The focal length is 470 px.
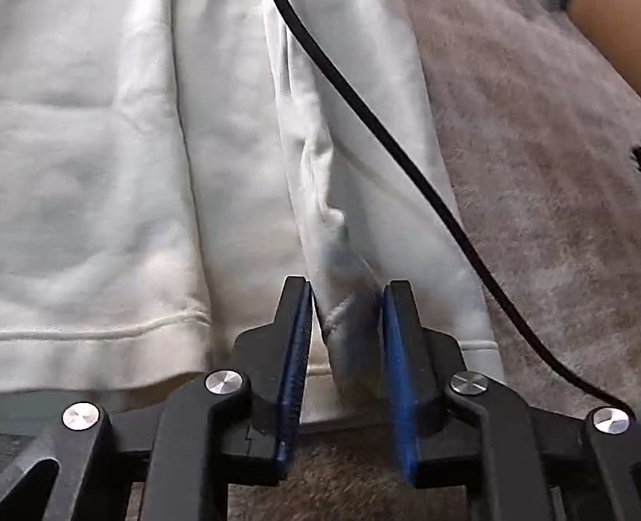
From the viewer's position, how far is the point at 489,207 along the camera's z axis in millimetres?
195

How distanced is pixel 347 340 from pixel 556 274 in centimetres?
12.3

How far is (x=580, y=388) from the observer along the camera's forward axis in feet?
0.58

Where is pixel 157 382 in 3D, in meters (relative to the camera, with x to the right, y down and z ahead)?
(-0.041, 0.032, 0.112)

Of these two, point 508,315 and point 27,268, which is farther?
point 508,315

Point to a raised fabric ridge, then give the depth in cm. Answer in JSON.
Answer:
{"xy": [345, 303], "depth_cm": 13.1}

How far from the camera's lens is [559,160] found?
0.24 metres

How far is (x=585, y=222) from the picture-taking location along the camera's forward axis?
0.23 metres

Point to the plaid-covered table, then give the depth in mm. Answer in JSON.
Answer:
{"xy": [558, 166], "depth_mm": 233}

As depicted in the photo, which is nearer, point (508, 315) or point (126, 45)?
point (126, 45)

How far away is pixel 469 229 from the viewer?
0.606ft

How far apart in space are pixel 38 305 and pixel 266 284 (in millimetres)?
68

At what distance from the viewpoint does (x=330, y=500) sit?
0.12 m

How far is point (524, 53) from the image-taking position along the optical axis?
0.27 metres

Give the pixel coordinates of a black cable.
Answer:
(329,70)

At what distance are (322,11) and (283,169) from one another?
0.09 meters

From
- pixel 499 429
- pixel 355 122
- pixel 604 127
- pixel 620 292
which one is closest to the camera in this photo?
pixel 499 429

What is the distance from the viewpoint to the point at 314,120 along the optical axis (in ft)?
0.51

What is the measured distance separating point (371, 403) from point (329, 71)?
0.12 meters

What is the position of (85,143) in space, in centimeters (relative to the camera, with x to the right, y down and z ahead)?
(-7.4, -3.3, 12.9)
